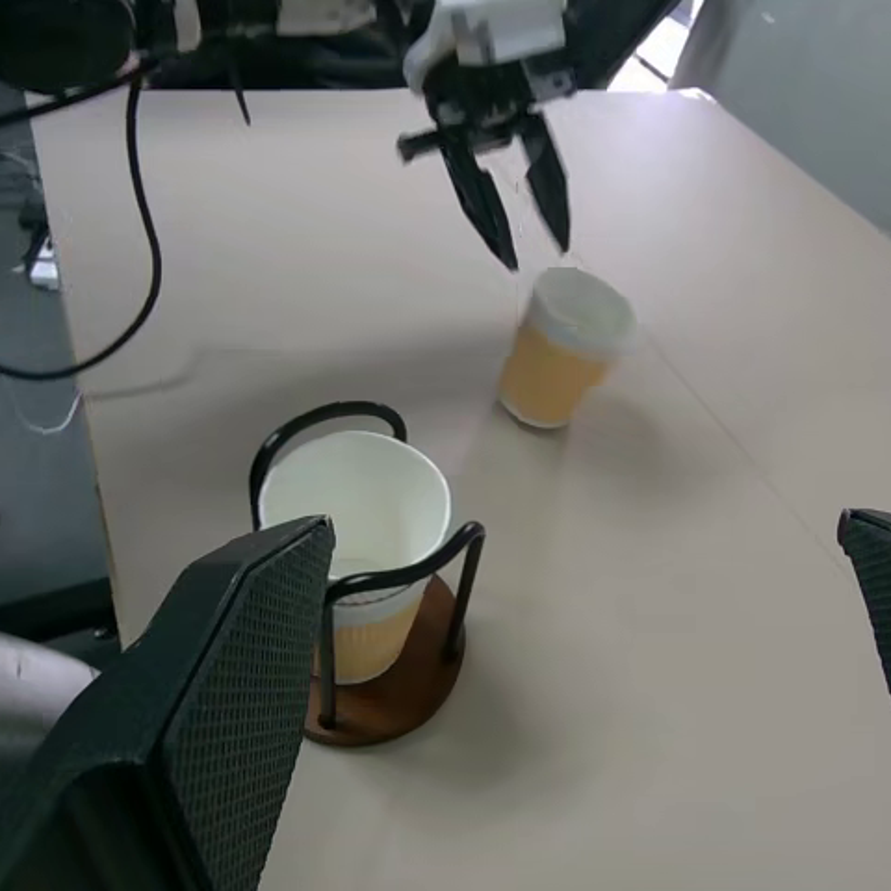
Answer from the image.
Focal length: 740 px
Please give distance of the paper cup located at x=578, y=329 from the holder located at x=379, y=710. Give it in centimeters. ~23.1 cm.
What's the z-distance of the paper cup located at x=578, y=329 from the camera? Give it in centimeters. ~42.4 cm.
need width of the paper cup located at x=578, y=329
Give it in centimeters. ~5.9 cm.
